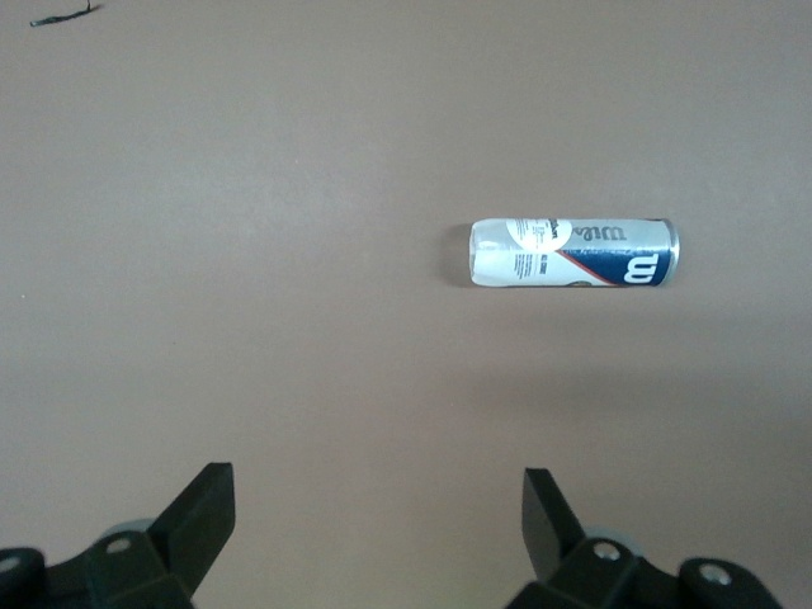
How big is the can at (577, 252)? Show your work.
Physical span ≈ 21.7 cm
Edges: (470, 252), (678, 252)
Span in pixels = 678 - 470 = 208 px
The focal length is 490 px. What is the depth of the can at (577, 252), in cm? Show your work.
Distance from the camera = focal length * physical span / span in pixels = 490 * 21.7 / 208 = 51.1 cm
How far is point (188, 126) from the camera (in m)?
0.58
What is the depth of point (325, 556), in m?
0.64
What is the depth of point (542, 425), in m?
0.61
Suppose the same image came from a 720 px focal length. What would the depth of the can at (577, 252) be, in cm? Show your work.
Distance from the camera = focal length * physical span / span in pixels = 720 * 21.7 / 208 = 75.1 cm
